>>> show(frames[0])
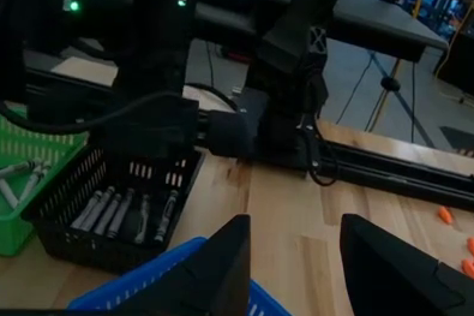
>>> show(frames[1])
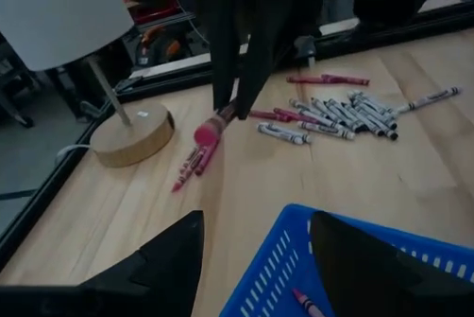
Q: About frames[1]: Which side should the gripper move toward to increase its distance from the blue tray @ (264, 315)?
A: Left
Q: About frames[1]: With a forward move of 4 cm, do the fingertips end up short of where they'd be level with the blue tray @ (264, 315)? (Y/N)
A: Y
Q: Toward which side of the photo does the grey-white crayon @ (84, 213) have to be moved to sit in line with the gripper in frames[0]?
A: Right
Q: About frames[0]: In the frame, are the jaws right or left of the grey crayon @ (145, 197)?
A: Right
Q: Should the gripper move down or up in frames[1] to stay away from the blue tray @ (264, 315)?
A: Up
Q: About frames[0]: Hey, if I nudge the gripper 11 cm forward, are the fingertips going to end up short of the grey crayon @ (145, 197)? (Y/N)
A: Y
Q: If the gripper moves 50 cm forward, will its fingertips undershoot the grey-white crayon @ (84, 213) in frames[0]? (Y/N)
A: N
